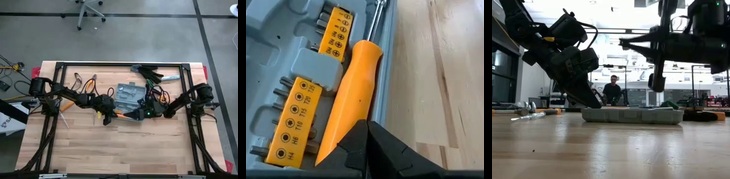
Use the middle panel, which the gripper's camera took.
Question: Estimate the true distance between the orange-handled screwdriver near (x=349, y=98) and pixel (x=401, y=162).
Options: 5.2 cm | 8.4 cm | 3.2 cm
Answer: 5.2 cm

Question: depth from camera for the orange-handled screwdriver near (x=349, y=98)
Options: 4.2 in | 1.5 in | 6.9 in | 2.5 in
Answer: 4.2 in

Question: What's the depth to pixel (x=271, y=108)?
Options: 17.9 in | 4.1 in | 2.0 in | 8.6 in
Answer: 4.1 in

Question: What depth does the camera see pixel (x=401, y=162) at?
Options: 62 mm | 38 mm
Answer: 62 mm

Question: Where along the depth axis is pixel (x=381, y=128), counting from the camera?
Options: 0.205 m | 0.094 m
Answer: 0.094 m

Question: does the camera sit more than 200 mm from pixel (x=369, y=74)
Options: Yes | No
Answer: No

